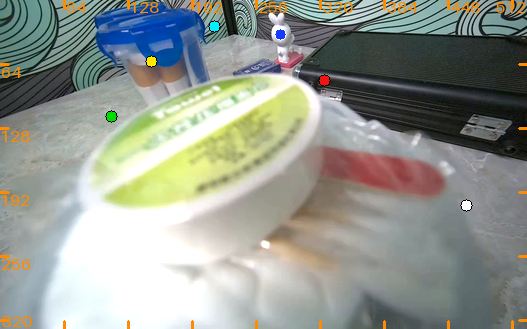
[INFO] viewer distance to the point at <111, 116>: 371 millimetres
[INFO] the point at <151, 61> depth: 166 millimetres
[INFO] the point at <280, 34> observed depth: 398 millimetres
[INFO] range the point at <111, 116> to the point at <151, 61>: 293 millimetres
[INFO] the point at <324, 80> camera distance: 263 millimetres
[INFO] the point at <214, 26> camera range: 689 millimetres
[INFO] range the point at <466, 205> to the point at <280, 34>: 405 millimetres
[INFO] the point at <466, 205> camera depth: 179 millimetres
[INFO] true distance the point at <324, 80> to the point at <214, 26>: 628 millimetres
